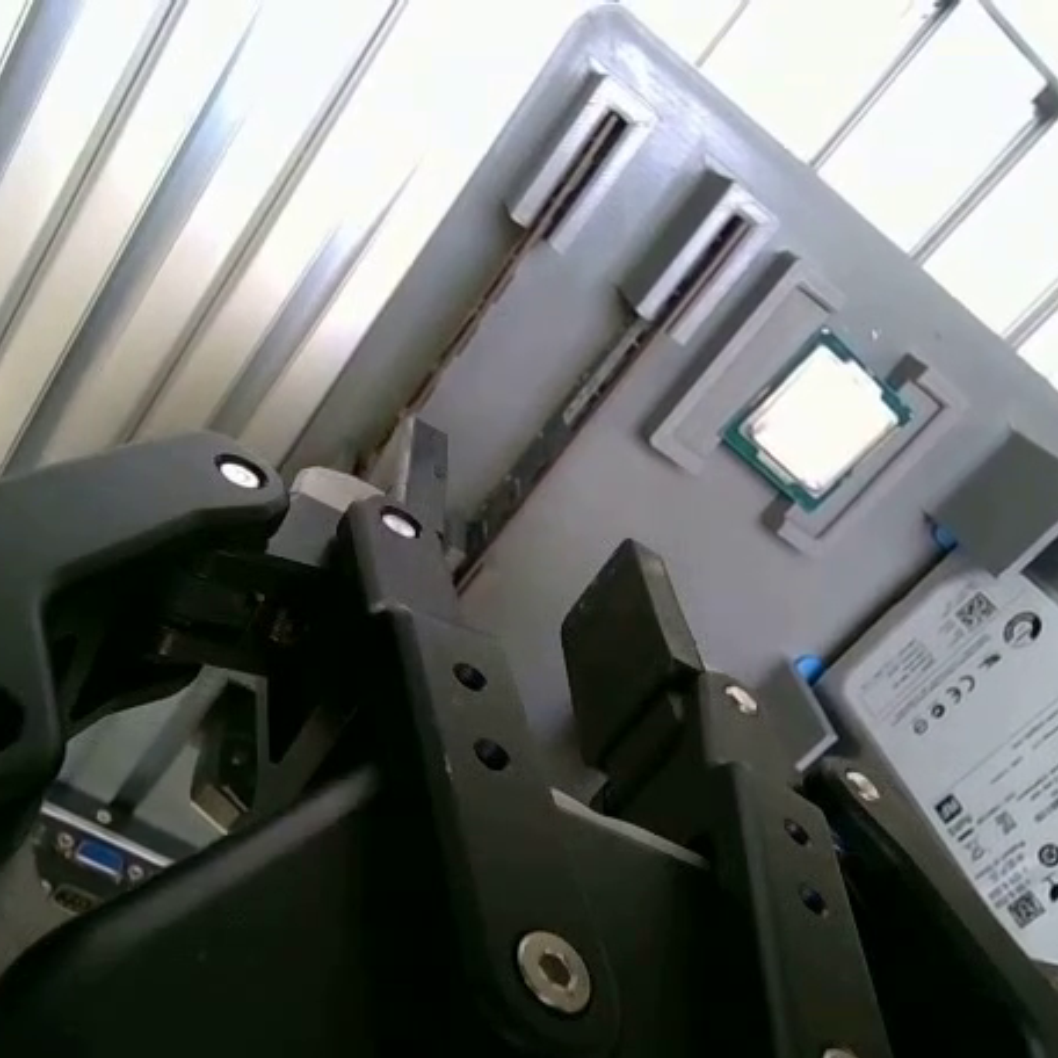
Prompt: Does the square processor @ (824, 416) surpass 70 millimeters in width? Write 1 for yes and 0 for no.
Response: 0

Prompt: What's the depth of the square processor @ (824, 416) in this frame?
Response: 237 millimeters

